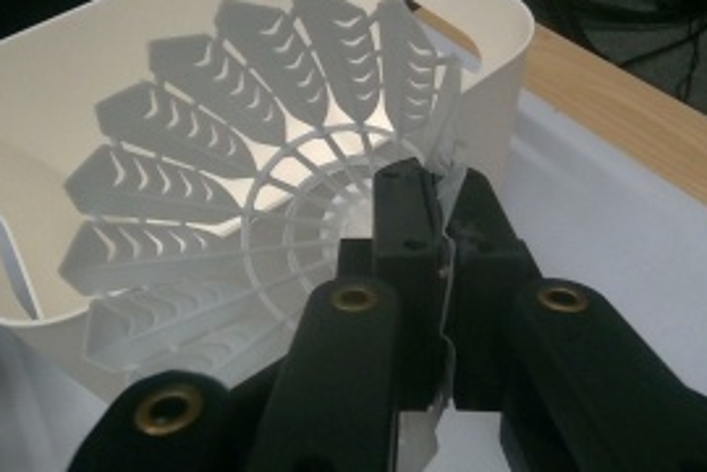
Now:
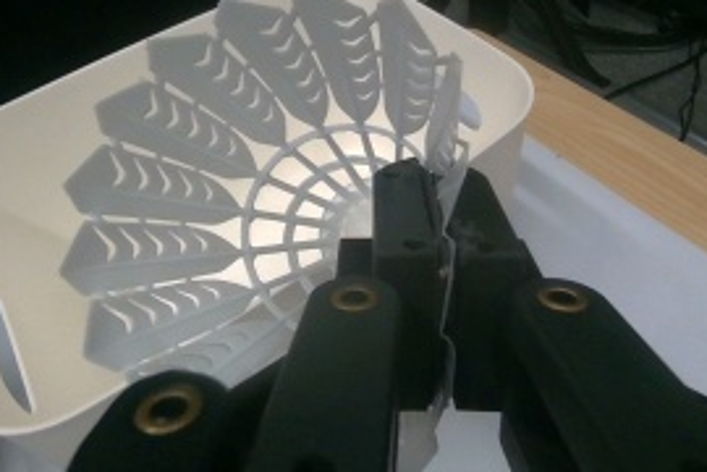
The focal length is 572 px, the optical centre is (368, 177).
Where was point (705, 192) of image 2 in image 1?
[699, 147]
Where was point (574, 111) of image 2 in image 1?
[573, 70]
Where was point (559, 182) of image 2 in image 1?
[556, 134]
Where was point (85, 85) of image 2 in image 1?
[91, 20]
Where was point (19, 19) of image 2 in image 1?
out of view
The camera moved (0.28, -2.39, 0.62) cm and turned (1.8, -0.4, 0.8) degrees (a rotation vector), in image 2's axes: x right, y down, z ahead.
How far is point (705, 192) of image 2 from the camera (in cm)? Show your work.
Same point in image 1: (699, 147)
Lens distortion: small
With the camera's turn undone = (699, 147) rotated by (-1.8, 0.4, -0.8) degrees = (704, 160)
Disparity in y = 160 - 192 = -32 px
Pixels from centre = 160 - 177 = -17 px
Depth = (focal length * move down - pixels from centre * move ahead) / disparity = (572 * (-2.39) - (-17) * 0.62) / (-32) = (-1367.08 - (-10.54)) / (-32) = -1356.54 / (-32) = 42.4 cm
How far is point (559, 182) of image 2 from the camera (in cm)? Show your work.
Same point in image 1: (556, 134)
Lens distortion: small
With the camera's turn undone = (556, 134) rotated by (-1.8, 0.4, -0.8) degrees = (560, 149)
Disparity in y = 149 - 182 = -33 px
Pixels from centre = 149 - 177 = -28 px
Depth = (focal length * move down - pixels from centre * move ahead) / disparity = (572 * (-2.39) - (-28) * 0.62) / (-33) = (-1367.08 - (-17.36)) / (-33) = -1349.72 / (-33) = 40.9 cm
